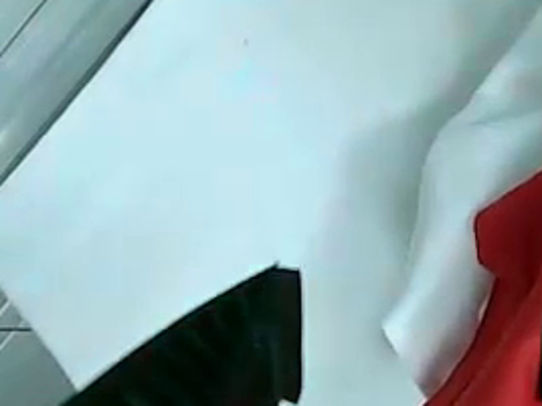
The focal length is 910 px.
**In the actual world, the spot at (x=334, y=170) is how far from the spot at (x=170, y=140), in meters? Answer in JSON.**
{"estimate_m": 0.069}

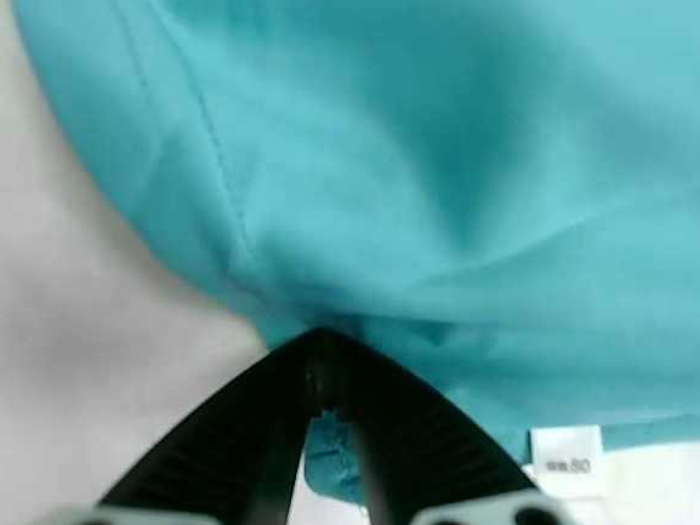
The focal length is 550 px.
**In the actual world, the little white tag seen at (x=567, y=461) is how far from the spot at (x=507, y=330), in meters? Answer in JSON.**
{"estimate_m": 0.037}

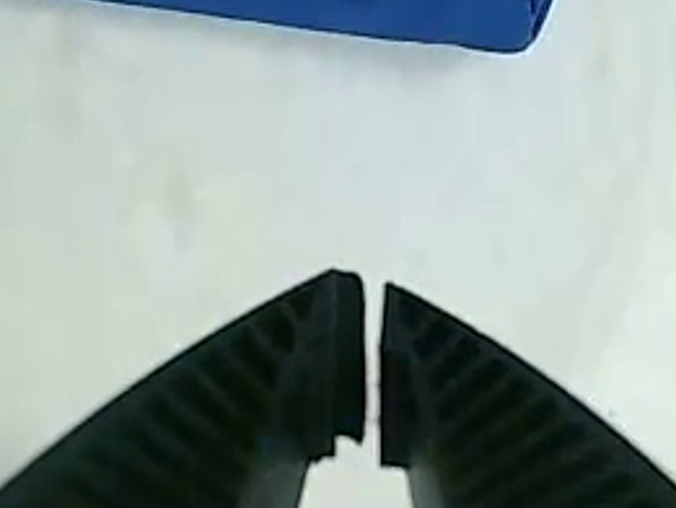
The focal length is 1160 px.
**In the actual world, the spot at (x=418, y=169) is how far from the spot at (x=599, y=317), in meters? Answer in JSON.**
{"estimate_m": 0.055}

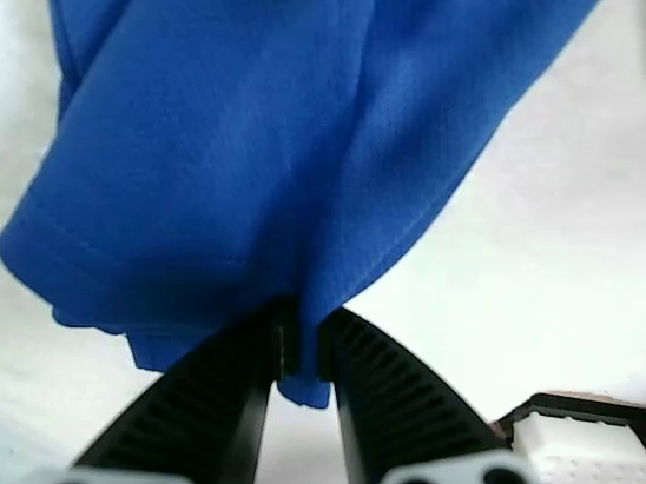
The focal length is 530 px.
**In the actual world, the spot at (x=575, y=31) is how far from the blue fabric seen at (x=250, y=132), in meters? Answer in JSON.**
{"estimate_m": 0.079}

